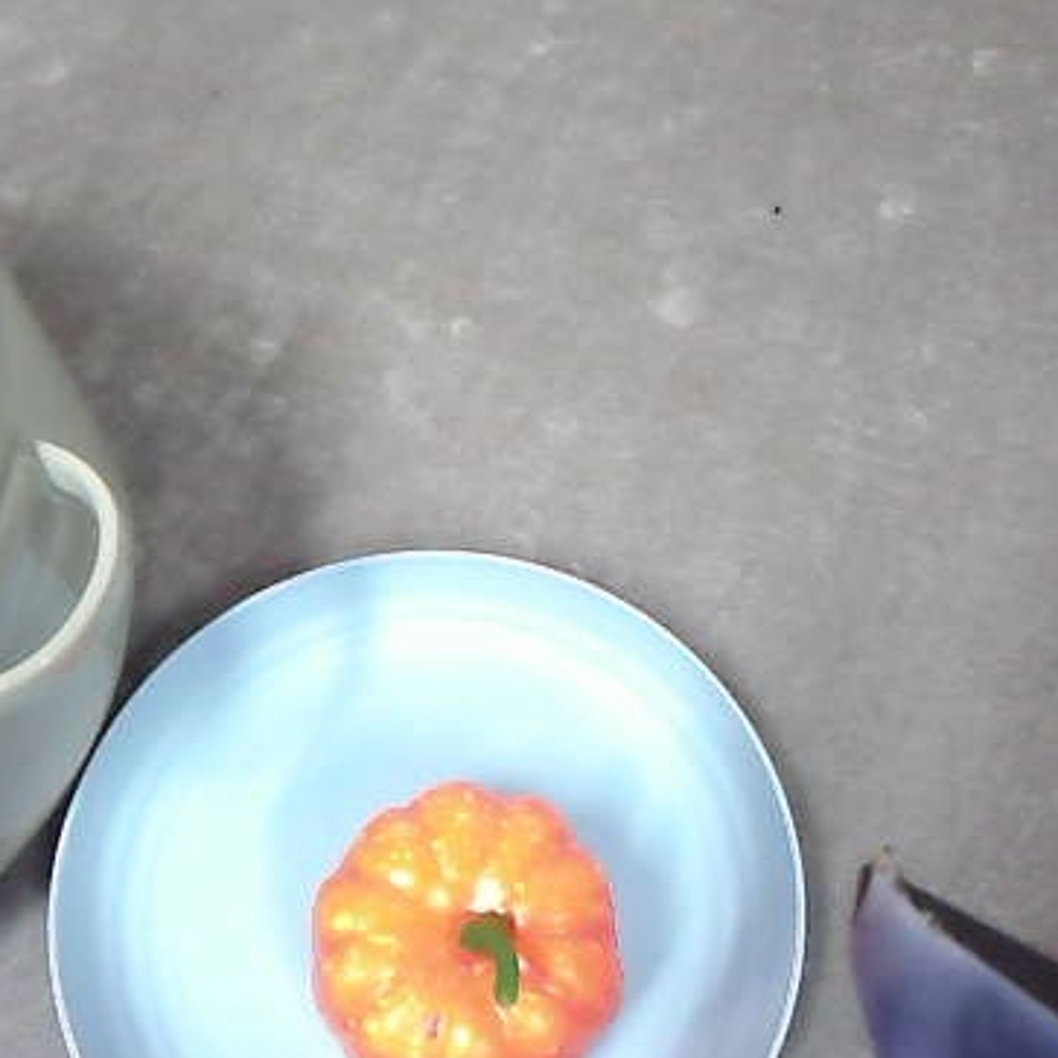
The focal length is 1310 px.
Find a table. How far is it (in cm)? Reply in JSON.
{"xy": [773, 301], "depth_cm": 45.6}
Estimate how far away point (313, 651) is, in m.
0.401
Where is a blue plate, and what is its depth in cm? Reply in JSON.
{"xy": [220, 823], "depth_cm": 38.7}
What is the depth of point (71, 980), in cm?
35.4
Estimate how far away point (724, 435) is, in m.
0.433
